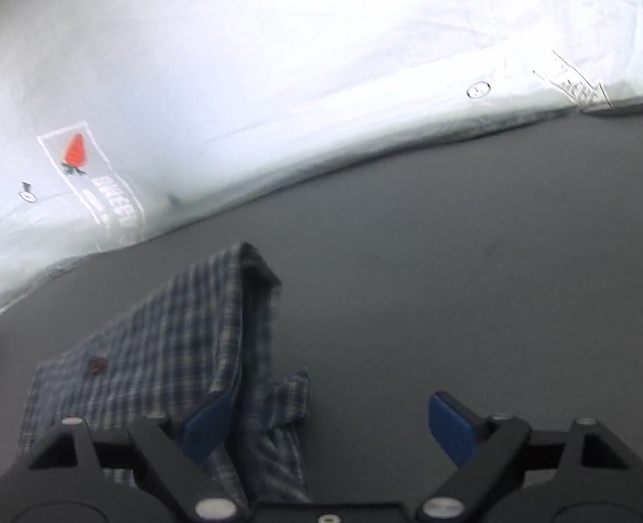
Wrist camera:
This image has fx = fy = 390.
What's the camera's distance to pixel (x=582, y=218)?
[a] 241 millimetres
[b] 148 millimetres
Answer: a
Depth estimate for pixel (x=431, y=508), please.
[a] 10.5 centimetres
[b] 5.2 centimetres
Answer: b
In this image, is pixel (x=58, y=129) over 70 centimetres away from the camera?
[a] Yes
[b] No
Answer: b
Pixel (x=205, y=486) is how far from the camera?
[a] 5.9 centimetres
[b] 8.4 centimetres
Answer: a
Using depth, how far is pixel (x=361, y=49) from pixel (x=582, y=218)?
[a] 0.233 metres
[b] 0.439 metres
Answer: a
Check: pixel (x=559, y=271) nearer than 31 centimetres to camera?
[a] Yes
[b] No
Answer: a
